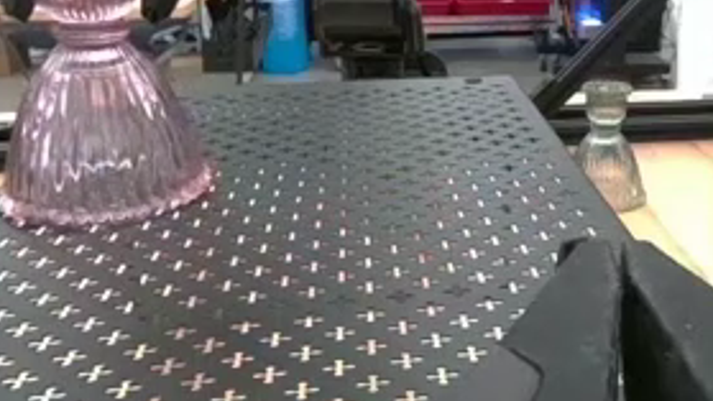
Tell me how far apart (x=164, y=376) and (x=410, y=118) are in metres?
0.207

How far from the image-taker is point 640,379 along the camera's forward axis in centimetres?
8.5

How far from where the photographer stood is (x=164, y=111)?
1.011 ft

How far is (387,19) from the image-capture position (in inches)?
27.17

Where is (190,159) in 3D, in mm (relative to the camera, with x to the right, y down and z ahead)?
(-56, -15, 313)

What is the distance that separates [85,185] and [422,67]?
1.593ft

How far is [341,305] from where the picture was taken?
0.763 ft

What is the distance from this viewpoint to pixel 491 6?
469.0cm

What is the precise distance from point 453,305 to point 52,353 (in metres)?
0.098

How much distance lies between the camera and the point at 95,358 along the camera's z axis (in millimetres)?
218

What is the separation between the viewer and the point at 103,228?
0.964 ft

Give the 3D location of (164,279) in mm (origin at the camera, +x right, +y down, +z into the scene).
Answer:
(-52, 22, 255)

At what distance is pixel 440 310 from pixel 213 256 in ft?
0.258

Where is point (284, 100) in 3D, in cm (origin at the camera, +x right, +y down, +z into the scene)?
(-3.3, -5.0, 42.5)

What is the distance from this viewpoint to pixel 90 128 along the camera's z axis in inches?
11.58

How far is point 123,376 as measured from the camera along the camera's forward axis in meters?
0.210
